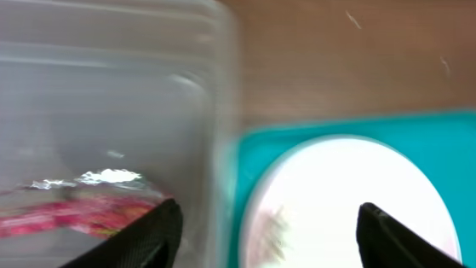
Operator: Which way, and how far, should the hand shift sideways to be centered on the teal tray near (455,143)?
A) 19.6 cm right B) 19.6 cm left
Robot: A)
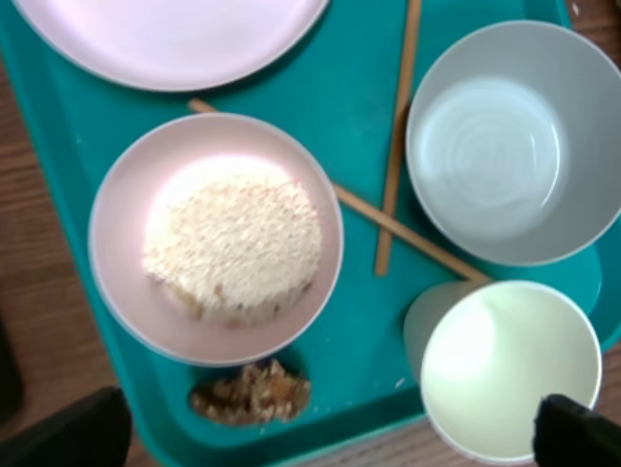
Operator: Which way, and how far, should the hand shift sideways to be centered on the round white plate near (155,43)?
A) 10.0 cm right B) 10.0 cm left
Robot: B)
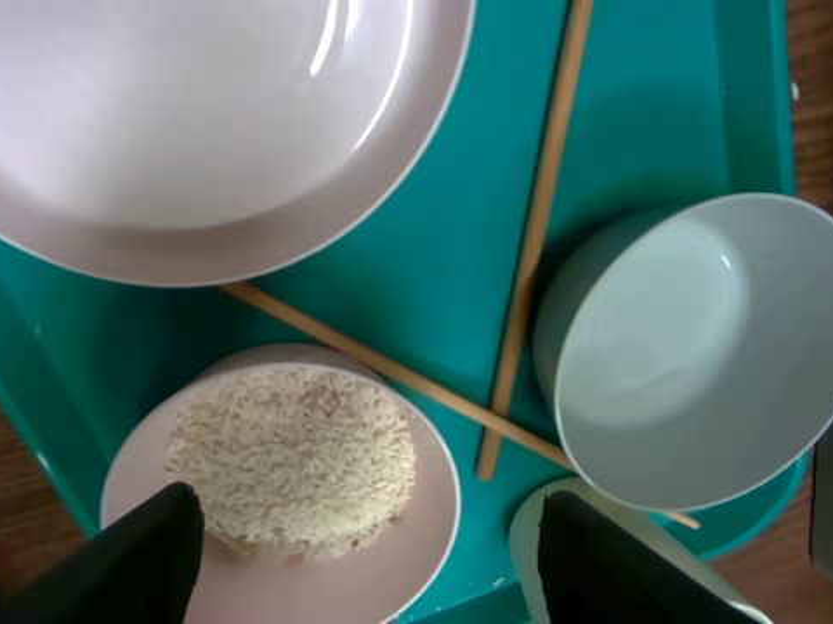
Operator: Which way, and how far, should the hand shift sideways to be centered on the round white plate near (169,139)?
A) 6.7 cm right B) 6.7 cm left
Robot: B)
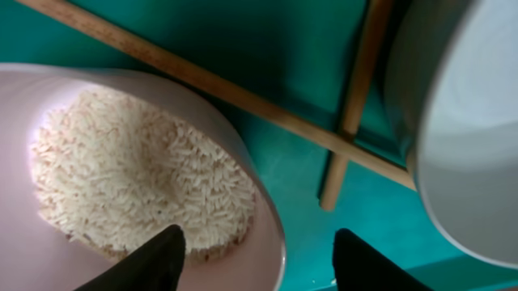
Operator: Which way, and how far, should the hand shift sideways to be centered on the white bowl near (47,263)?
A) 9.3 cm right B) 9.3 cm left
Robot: B)
